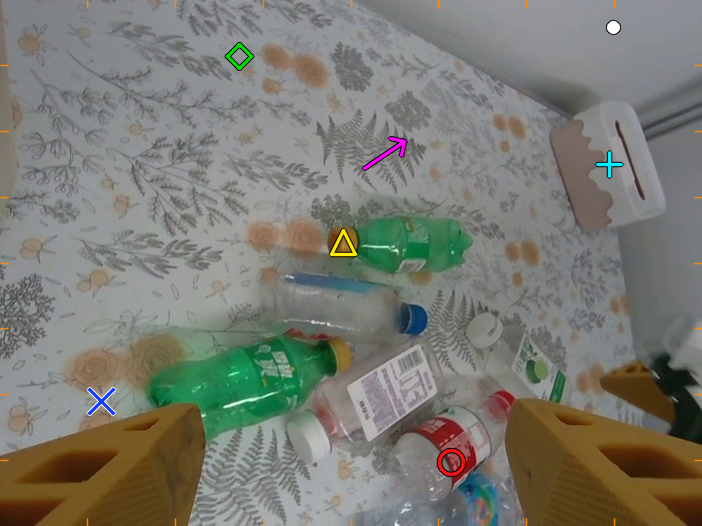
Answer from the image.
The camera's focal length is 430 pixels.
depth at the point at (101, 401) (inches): 12
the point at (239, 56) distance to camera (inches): 17
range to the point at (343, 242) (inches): 16
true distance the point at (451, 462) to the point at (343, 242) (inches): 9
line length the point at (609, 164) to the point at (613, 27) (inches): 8
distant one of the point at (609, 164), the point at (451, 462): point at (609, 164)
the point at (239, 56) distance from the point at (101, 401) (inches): 13
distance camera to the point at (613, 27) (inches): 25
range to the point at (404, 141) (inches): 21
